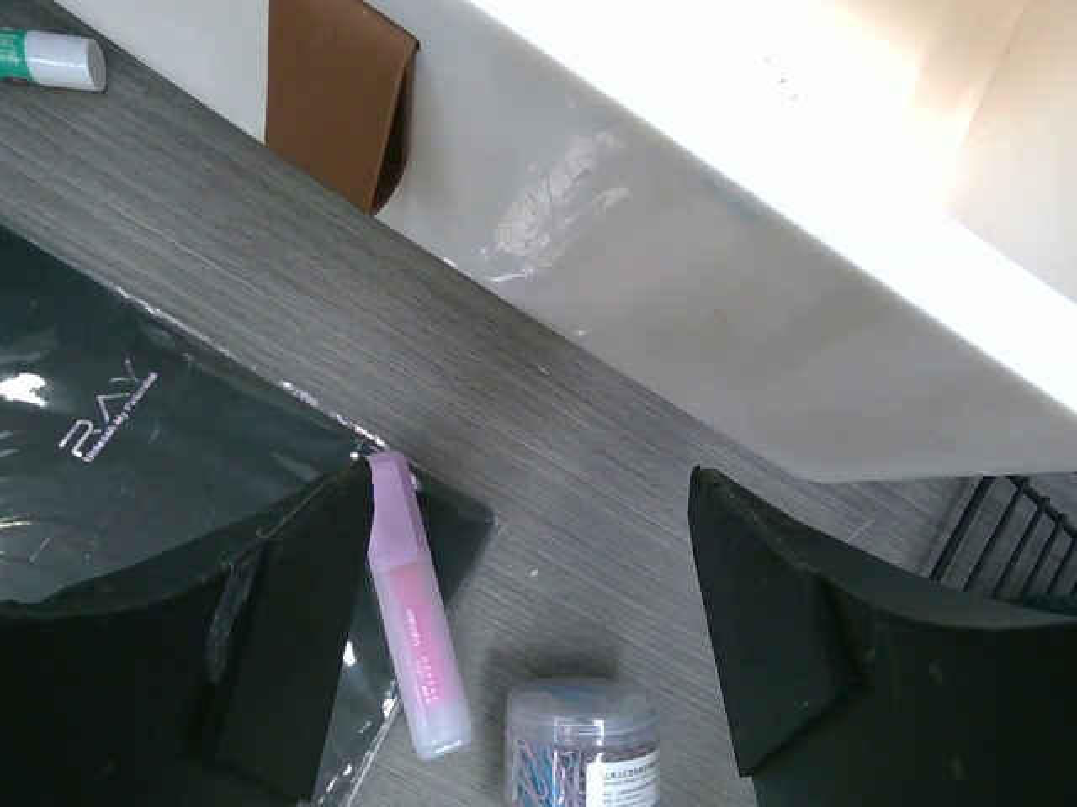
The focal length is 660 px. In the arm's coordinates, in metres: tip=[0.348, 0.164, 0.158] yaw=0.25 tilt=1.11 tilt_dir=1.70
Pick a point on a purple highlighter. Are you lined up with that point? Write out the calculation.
Purple highlighter: pixel (413, 631)
Where the gripper would land if lowered vertically: (458, 515)
Error right in the image ≈ -0.018 m
Error up in the image ≈ -0.045 m
Image right, in the arm's axes = (cos(yaw), sin(yaw)) = (cos(0.25), sin(0.25)) = (0.969, 0.247)
Image up, in the arm's axes = (-sin(yaw), cos(yaw)) = (-0.247, 0.969)
Move = error right * image right + error up * image up = -0.018 * (0.969, 0.247) + (-0.045) * (-0.247, 0.969) = (-0.006, -0.048) m
New position = tip + move = (0.348, 0.164) + (-0.006, -0.048) = (0.342, 0.116) m
Distance to move = sqrt((-0.006)^2 + (-0.048)^2) = 0.048 m
Lined up (within 0.02 m)? 0.048 >= 0.02, so no
